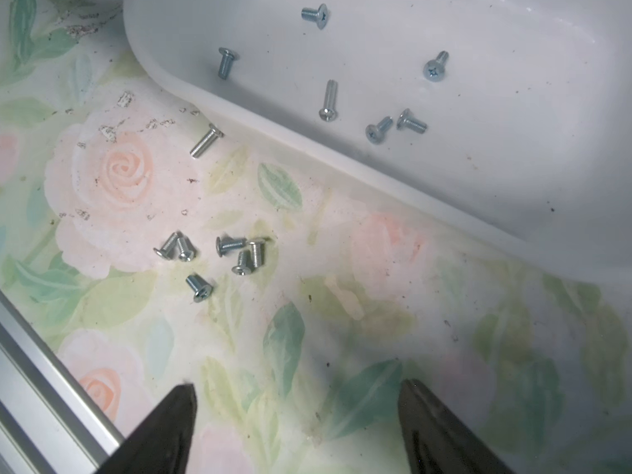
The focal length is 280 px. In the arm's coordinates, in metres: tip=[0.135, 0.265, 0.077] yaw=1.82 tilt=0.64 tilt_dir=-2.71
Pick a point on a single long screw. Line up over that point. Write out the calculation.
Single long screw: at (206, 141)
Where the gripper would land: (305, 345)
Gap right in the image ≈ -0.063 m
Gap up in the image ≈ 0.117 m
Image right, in the arm's axes = (cos(yaw), sin(yaw)) = (cos(1.82), sin(1.82)) = (-0.247, 0.969)
Image up, in the arm's axes = (-sin(yaw), cos(yaw)) = (-0.969, -0.247)
Move = gap right · image right + gap up · image up = -0.063 · (-0.247, 0.969) + 0.117 · (-0.969, -0.247) = (-0.098, -0.090) m
Goal = tip + move = (0.135, 0.265) + (-0.098, -0.090) = (0.037, 0.175) m
Length of the move = √((-0.098)² + (-0.090)²) = 0.133 m
Already lined up (within 0.02 m)? 0.133 ≥ 0.02, so no
